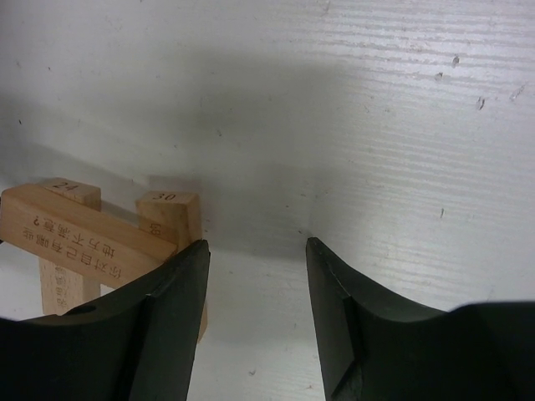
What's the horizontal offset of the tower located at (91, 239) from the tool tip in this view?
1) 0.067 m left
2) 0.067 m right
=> 1) 0.067 m left
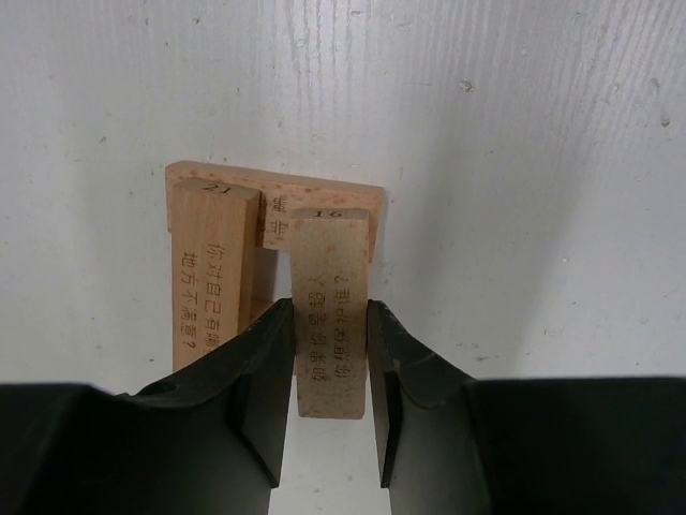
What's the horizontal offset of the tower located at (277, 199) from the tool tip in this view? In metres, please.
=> 0.017 m left
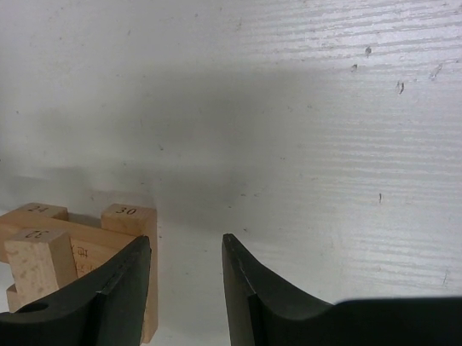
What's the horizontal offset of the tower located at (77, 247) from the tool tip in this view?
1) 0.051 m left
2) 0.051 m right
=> 1) 0.051 m left
